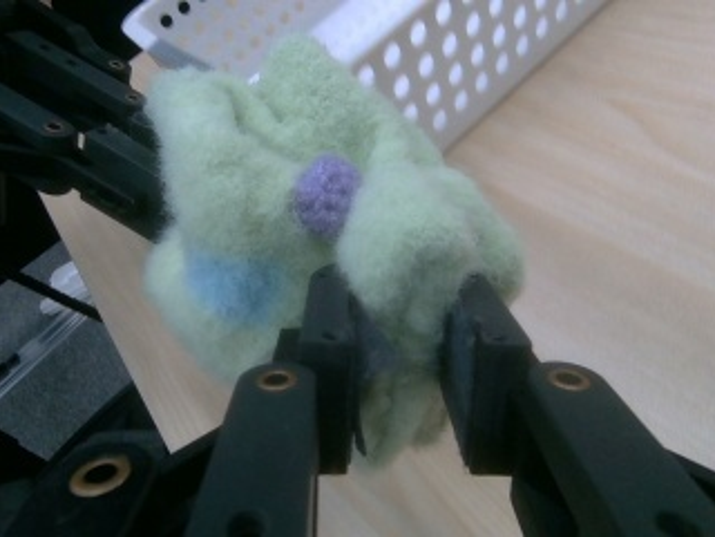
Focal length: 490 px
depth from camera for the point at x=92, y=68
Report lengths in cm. Roughly 16.5 cm.
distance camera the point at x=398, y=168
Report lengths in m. Roughly 0.093 m.
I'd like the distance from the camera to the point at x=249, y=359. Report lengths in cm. Roughly 10.4 cm.
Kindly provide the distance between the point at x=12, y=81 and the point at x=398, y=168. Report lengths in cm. Roughly 15.2 cm.
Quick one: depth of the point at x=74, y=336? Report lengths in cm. Roughly 124.6 cm.
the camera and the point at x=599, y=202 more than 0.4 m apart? No.
